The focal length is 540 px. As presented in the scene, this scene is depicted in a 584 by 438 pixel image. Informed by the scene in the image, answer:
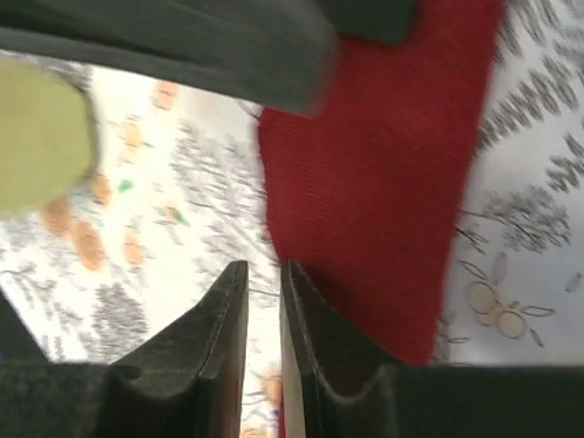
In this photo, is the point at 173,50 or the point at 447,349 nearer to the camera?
the point at 173,50

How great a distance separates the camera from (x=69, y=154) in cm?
25.7

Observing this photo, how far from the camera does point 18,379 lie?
0.034 meters

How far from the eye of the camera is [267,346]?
222 mm

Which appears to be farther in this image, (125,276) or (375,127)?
(125,276)

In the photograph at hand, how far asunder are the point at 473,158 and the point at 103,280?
0.216 m

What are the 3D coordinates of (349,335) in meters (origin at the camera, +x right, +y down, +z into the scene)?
(0.010, 0.020, 0.093)

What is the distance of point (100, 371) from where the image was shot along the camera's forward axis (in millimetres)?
36

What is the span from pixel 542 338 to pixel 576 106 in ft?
0.207

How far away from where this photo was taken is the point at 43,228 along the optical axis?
32.8 centimetres

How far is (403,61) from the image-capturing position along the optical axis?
0.138 meters

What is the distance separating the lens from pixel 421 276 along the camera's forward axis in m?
0.152

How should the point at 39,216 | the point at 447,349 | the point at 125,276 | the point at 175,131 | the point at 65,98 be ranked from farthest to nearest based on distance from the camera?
the point at 39,216 > the point at 125,276 > the point at 65,98 > the point at 175,131 > the point at 447,349

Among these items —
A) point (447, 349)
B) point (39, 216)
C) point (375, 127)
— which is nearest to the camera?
point (375, 127)

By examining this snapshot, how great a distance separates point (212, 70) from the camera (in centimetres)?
7.6

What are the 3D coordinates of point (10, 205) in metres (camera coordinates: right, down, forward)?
(-0.129, -0.006, 0.241)

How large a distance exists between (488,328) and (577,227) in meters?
0.040

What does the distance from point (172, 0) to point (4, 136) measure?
0.614ft

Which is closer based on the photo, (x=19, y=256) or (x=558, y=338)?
(x=558, y=338)

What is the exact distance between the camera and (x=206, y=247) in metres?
0.233

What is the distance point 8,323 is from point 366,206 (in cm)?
35.0

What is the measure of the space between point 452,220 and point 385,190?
2.2 cm

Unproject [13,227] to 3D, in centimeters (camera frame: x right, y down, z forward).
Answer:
(-18.9, 0.6, 35.6)
